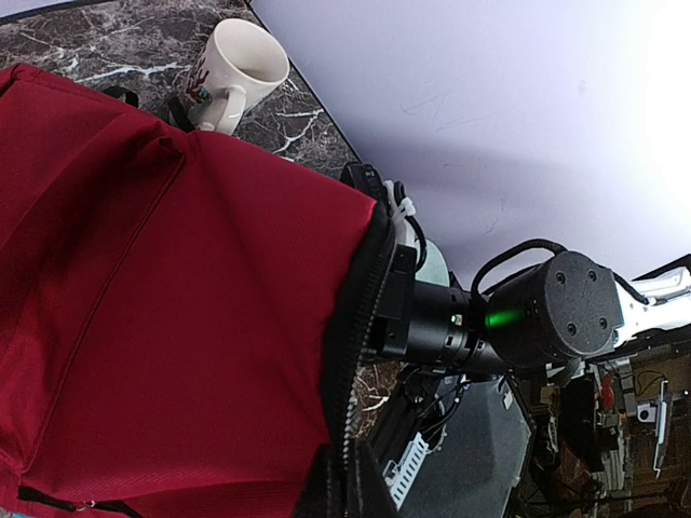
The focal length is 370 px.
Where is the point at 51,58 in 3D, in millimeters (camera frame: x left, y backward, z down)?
(328, -293, -232)

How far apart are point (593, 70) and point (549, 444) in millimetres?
3328

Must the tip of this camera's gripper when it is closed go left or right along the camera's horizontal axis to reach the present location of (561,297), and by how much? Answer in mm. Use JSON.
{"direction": "right", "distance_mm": 110}

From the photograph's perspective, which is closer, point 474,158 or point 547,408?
point 474,158

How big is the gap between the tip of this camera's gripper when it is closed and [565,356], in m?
0.13

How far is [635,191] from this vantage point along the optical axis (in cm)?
47.5

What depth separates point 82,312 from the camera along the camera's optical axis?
7.77 inches

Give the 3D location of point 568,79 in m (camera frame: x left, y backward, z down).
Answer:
(-0.362, -0.451, -0.282)

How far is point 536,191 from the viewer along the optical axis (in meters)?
0.58

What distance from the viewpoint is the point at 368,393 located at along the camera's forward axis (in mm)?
486

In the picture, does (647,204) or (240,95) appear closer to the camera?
(240,95)

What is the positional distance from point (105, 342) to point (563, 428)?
3.79m

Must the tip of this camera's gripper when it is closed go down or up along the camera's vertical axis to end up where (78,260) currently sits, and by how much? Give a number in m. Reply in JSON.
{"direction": "up", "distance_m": 0.054}

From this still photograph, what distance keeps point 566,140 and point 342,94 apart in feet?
1.36

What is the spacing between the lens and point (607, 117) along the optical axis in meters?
0.45

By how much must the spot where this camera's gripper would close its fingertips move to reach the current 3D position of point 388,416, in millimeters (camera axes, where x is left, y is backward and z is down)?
(-72, -406, 170)

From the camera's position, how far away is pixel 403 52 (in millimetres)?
562

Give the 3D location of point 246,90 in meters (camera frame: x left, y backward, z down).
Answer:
(0.085, -0.321, -0.162)

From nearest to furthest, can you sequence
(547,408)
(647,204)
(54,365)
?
(54,365) < (647,204) < (547,408)

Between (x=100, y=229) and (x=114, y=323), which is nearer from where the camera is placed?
(x=114, y=323)

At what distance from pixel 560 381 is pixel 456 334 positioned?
105 millimetres

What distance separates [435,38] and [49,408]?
67.4 cm

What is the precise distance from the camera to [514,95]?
511 millimetres

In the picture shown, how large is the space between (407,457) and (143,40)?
703mm

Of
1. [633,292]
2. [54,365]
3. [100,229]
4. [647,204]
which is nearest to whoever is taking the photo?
[54,365]

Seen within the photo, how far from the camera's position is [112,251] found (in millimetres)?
215

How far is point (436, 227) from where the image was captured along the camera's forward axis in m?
0.71
